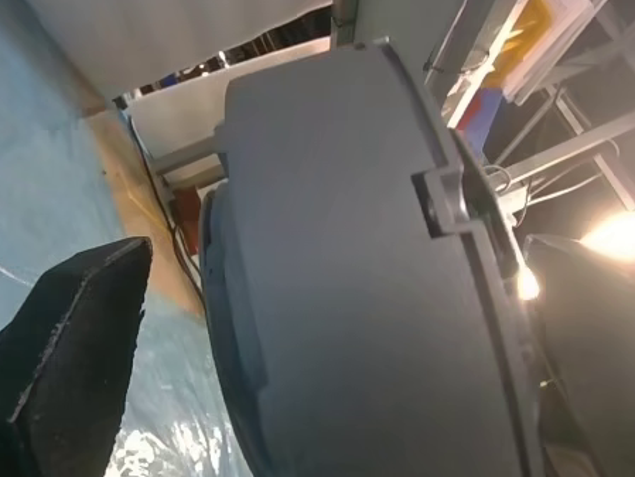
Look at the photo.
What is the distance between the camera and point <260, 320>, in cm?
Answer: 7.4 centimetres
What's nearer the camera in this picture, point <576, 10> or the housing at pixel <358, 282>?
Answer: the housing at pixel <358, 282>
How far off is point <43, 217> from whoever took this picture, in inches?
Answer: 14.2 inches
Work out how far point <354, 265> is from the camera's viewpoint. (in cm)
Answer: 7.6 centimetres
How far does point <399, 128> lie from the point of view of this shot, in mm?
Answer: 85 millimetres
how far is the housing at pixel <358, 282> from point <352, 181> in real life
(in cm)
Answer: 1.5 centimetres
